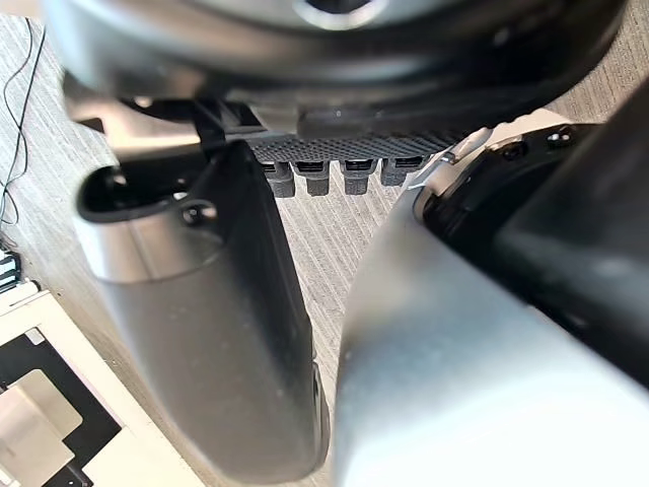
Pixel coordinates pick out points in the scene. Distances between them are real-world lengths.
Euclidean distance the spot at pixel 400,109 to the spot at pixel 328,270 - 72.5 cm.
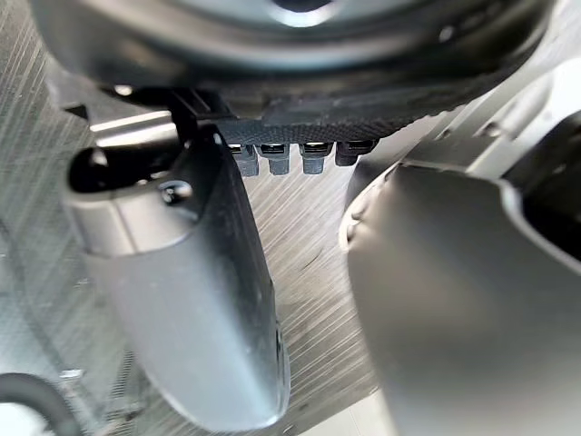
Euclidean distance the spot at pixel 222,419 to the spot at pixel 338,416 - 83.0 cm.
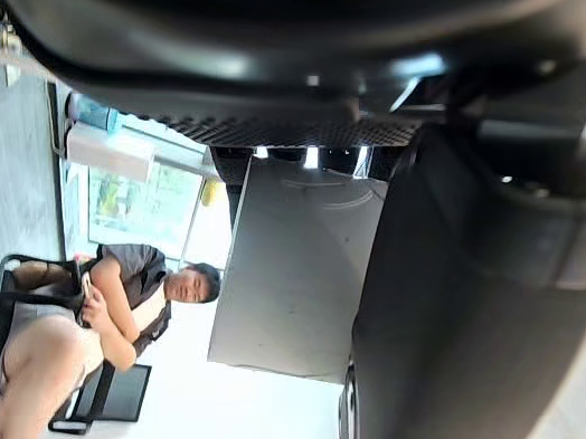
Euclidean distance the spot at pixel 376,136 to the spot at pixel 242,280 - 5.2 cm.
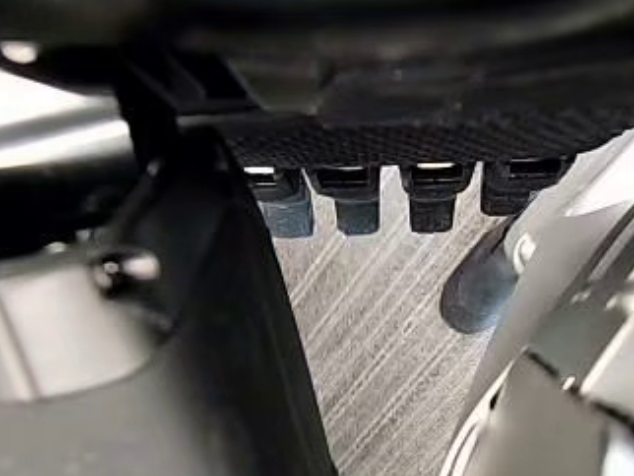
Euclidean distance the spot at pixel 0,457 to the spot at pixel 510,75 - 5.4 cm.
